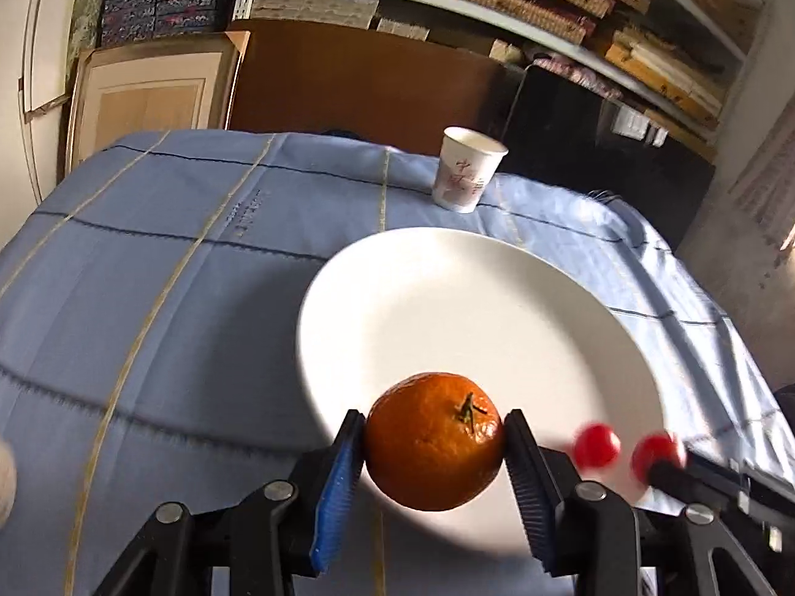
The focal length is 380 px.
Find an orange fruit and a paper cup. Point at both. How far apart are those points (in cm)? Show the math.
Orange fruit: at (433, 433), depth ≈ 10.2 cm
Paper cup: at (471, 157), depth ≈ 36.7 cm
Gap in the image plane ≈ 21.2 cm
Depth gap = 36.7 - 10.2 = 26.5 cm
Straight-line distance = √(gap in the image plane² + depth gap²) = √(21.2² + 26.5²) = 33.9 cm
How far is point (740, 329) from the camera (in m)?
1.17
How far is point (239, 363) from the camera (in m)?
0.20
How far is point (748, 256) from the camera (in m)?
1.13
